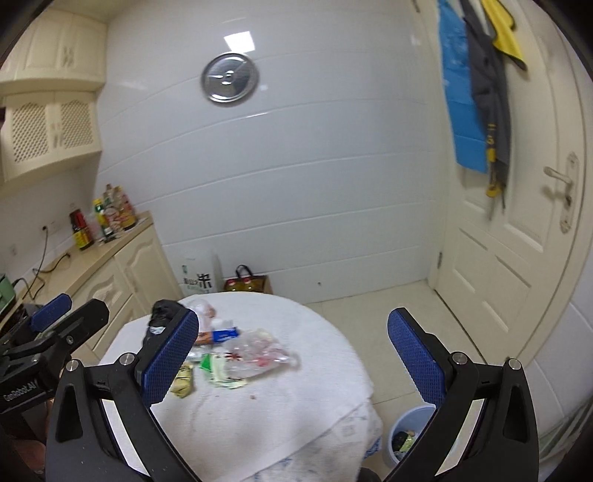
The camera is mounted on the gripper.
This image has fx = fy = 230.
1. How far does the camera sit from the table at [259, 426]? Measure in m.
0.235m
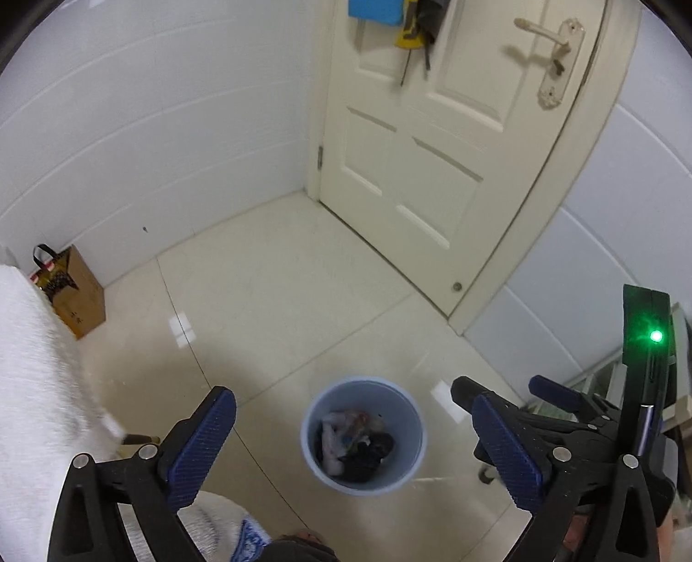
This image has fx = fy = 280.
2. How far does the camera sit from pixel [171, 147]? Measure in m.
0.516m
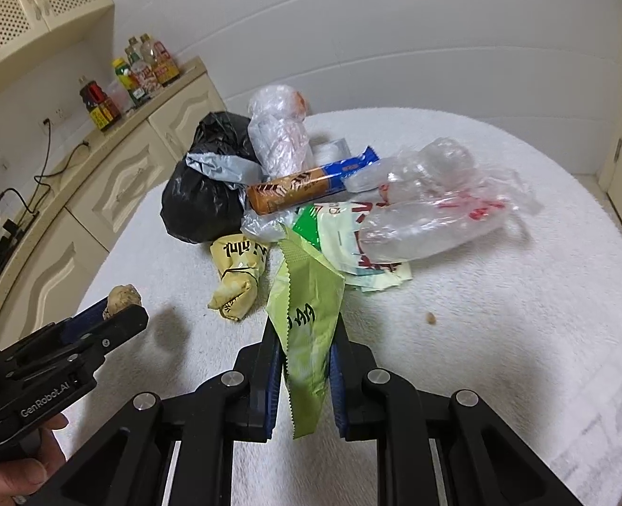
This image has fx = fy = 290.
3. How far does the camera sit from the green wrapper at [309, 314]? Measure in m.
0.093m
